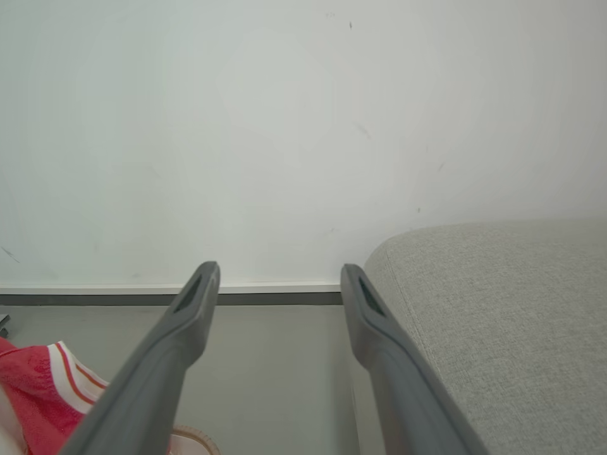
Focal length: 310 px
- How far from the camera would you say the spot at (374, 320) is in millimetres? No need to be exact. Just the number.
= 81
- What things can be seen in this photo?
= Two grey gripper fingers, a red and white striped fabric item, a rounded grey upholstered piece, a grey flat surface and a scuffed white wall.
- I'm trying to tell which is farther from the camera, the point at (15, 375) or the spot at (360, 220).
= spot at (360, 220)
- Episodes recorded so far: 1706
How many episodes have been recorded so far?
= 1706 episodes
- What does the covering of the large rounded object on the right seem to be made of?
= Woven fabric
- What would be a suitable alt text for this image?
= A gripper's view facing a plain pale wall, with colourful cloth at lower left and a padded grey form at right.
